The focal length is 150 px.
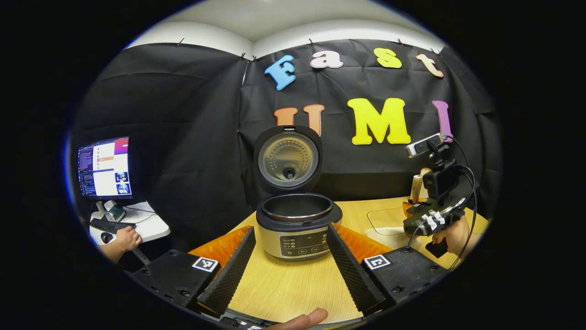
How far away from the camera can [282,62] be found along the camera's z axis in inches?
31.87

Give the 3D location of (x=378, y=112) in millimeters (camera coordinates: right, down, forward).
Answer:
(446, -313, 606)

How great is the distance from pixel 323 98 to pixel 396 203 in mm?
758

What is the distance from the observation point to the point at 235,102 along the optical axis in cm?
90.4

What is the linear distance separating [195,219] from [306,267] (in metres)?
0.807

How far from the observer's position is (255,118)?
0.887 m

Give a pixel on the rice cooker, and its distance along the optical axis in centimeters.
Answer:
[297, 224], 27.4 centimeters

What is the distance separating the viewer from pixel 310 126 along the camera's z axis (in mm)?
779

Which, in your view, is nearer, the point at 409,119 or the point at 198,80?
the point at 409,119

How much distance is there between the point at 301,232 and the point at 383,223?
0.373 metres

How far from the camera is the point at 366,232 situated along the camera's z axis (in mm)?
394

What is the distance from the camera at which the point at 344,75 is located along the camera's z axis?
0.655 m

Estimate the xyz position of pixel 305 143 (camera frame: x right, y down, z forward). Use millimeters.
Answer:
(40, -78, 432)

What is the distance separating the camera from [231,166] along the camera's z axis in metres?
0.907

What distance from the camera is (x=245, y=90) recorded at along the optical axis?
0.917 m

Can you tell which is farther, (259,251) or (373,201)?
(373,201)

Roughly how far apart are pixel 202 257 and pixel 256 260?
1.029 feet

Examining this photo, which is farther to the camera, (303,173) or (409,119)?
(409,119)
